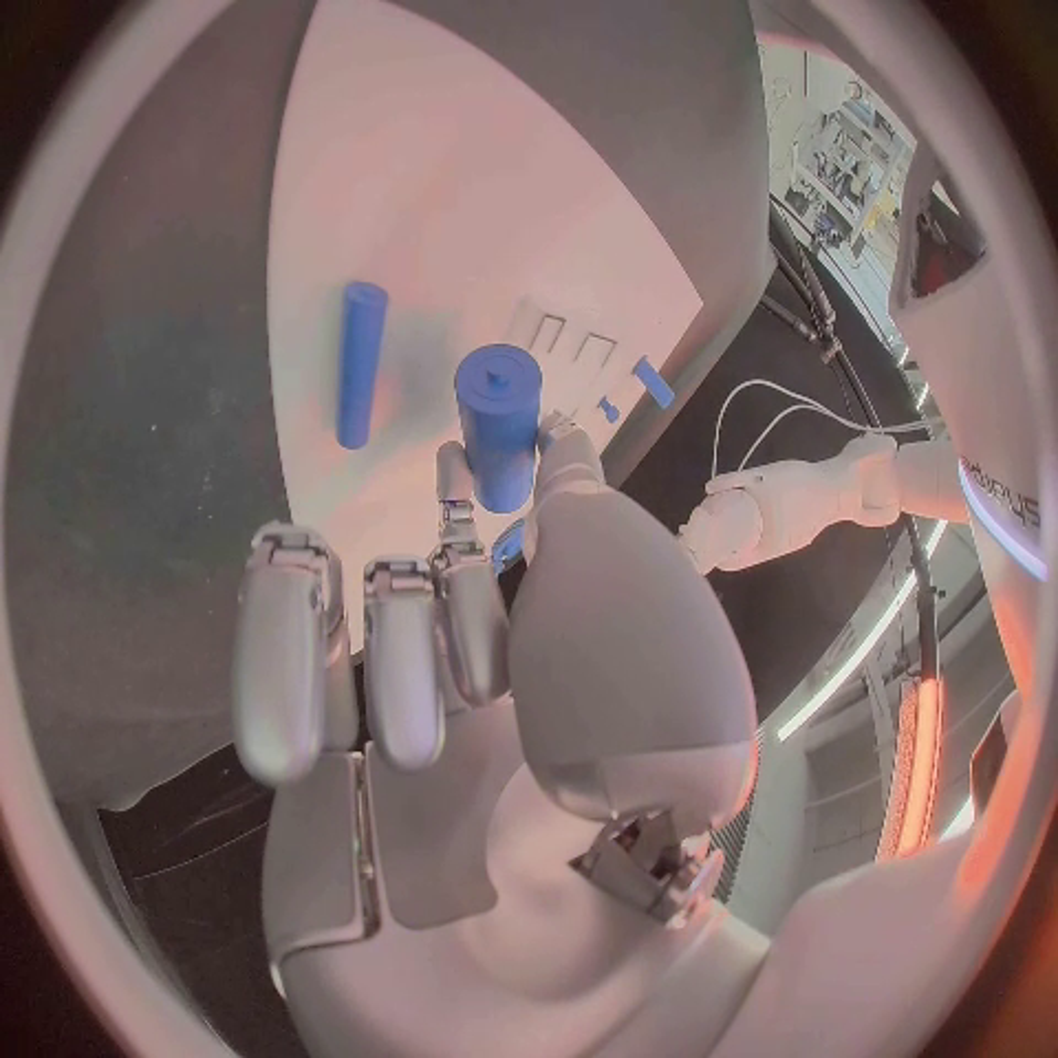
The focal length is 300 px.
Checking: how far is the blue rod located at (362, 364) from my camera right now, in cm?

Around 8.4cm

